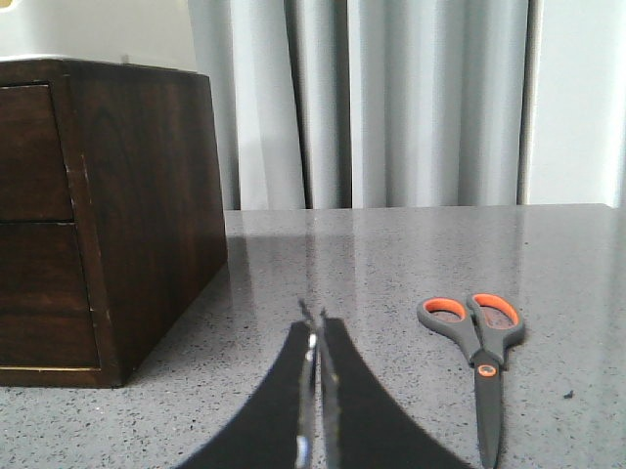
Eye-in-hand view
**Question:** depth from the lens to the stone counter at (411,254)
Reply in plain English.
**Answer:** The stone counter at (411,254) is at a depth of 21.5 inches.

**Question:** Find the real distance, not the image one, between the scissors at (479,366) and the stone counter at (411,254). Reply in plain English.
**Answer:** Between the scissors at (479,366) and the stone counter at (411,254), the distance is 9.6 inches.

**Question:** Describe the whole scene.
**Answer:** A pair of scissors with grey and orange handles lies on a speckled grey surface, to the right. A dark wooden cabinet with drawers stands on the left with something cream-coloured on top of it, and a pale, vertically ridged backdrop runs behind the surface. Part of a dark gripper is visible at the bottom centre.

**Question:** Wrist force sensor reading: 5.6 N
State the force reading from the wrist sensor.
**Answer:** 5.6 N

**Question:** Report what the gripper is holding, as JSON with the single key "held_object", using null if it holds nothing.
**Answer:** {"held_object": null}

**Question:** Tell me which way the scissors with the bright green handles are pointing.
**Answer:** The scissors' handles are grey and orange rather than green, and the scissors point toward the bottom of the photo.

